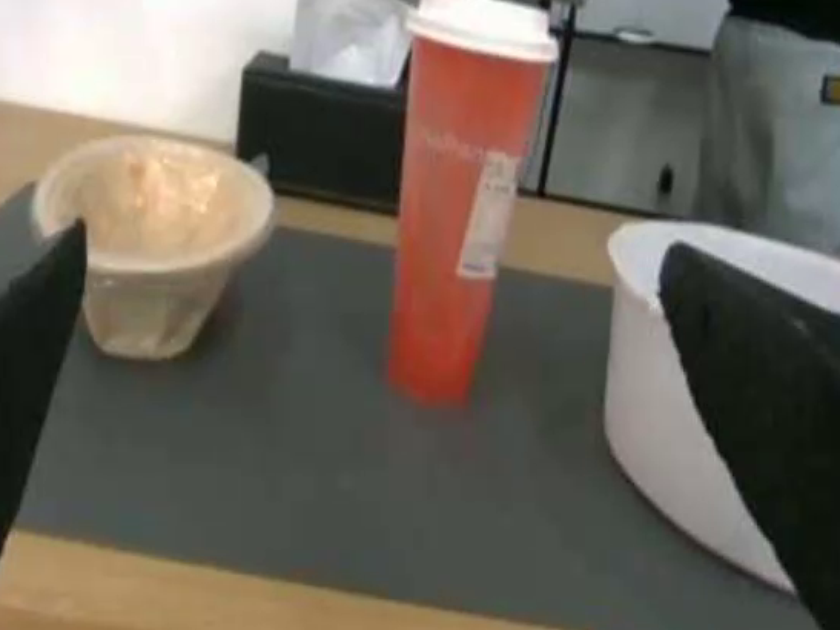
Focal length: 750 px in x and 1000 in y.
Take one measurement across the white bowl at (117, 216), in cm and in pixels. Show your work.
Actual size ≈ 13.5 cm
Edges: (51, 169), (221, 290)
Size in pixels = √((221 - 51)² + (290 - 169)²) = 209 px
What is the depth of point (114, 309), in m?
0.428
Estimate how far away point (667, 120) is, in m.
2.882
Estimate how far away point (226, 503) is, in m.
0.368
